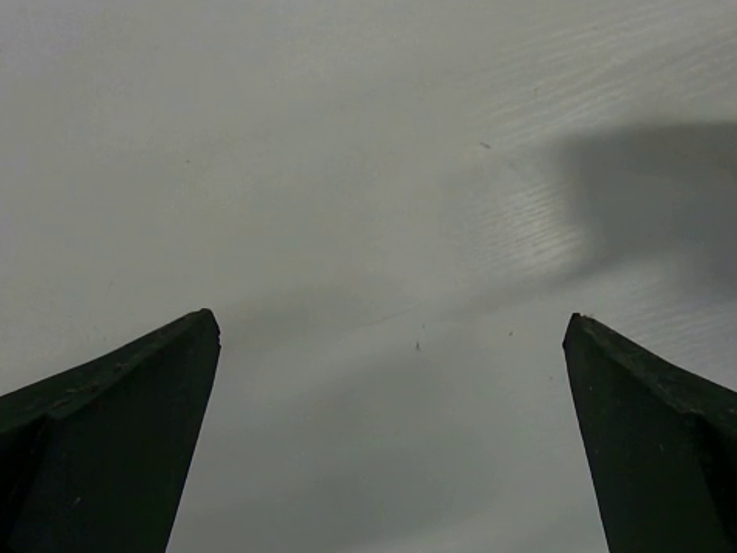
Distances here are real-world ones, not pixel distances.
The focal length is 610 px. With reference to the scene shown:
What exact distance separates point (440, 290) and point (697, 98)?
141mm

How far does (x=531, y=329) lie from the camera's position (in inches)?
10.27

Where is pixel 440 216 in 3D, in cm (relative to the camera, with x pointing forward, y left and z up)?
(26.6, -3.2, 2.7)

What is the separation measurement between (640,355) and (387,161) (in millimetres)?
178

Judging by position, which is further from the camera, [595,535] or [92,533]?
[595,535]

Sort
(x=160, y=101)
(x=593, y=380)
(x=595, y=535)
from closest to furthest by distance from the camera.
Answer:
(x=593, y=380) → (x=595, y=535) → (x=160, y=101)

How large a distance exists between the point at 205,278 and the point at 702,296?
21.9 cm

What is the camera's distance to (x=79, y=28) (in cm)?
28.7

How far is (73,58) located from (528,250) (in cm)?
22.7

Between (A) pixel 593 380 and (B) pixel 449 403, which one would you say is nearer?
(A) pixel 593 380

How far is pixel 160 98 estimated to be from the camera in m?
0.282

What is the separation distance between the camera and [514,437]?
26.2cm

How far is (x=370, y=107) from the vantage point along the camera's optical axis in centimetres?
27.0

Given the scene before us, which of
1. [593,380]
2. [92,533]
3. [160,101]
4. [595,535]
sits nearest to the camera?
[92,533]

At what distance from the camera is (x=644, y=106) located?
0.834 feet

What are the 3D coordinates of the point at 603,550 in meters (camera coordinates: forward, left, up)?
(0.257, -0.101, -0.118)

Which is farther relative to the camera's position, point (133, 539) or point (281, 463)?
point (281, 463)

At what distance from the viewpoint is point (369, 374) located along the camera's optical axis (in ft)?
0.886

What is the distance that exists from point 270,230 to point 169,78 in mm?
85

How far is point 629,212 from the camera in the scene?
10.05 inches

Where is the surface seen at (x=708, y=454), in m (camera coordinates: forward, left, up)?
(0.076, -0.044, -0.023)

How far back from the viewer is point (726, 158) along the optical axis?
250mm

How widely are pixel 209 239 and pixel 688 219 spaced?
0.212m
